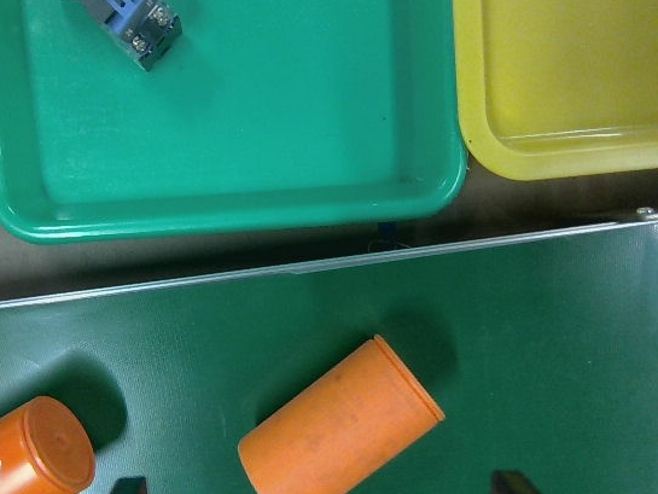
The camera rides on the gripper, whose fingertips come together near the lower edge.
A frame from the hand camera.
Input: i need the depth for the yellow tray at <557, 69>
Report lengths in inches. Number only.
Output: 12.3
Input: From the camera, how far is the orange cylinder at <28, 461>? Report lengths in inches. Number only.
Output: 9.1
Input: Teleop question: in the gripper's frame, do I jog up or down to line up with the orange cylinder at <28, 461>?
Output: down
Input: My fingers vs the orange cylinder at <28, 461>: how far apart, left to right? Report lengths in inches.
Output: left by 4.5
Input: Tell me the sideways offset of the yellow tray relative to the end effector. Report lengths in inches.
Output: right by 5.7
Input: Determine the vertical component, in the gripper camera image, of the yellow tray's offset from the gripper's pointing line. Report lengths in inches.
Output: up by 6.3
